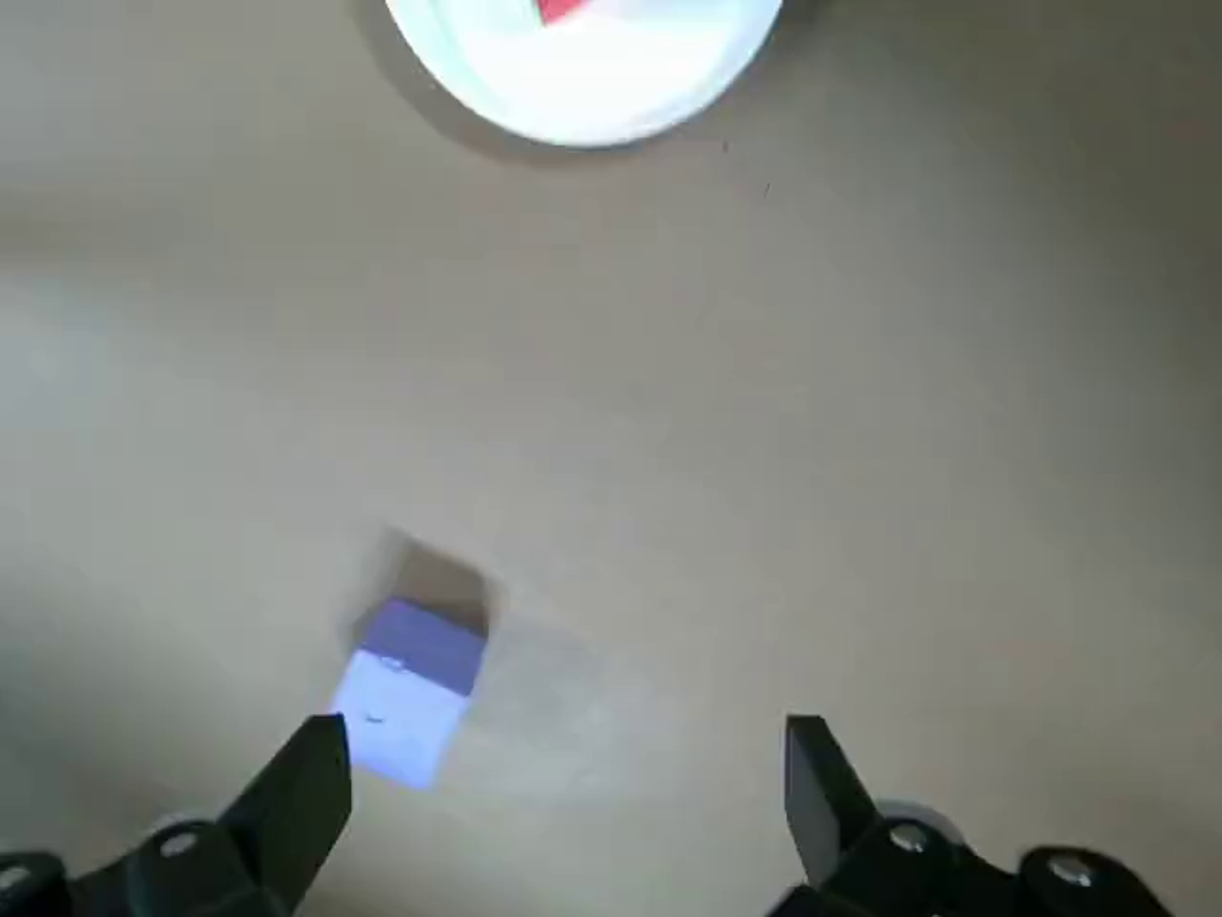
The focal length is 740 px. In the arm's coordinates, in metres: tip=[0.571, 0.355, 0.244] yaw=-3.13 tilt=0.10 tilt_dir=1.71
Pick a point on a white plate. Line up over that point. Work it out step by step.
White plate: pixel (613, 75)
Going straight down, the gripper lands at: (592, 466)
Gap right in the picture ≈ 0.014 m
Gap up in the picture ≈ 0.187 m
Picture right, in the arm's axes = (cos(yaw), sin(yaw)) = (cos(-3.13), sin(-3.13)) = (-1.000, -0.012)
Picture up, in the arm's axes = (-sin(yaw), cos(yaw)) = (0.012, -1.000)
Move = gap right × picture right + gap up × picture up = 0.014 × (-1.000, -0.012) + 0.187 × (0.012, -1.000) = (-0.012, -0.187) m
Target = tip + move = (0.571, 0.355) + (-0.012, -0.187) = (0.559, 0.168) m
Length of the move = √((-0.012)² + (-0.187)²) = 0.187 m
Lined up already (within 0.02 m)? 0.187 ≥ 0.02, so no
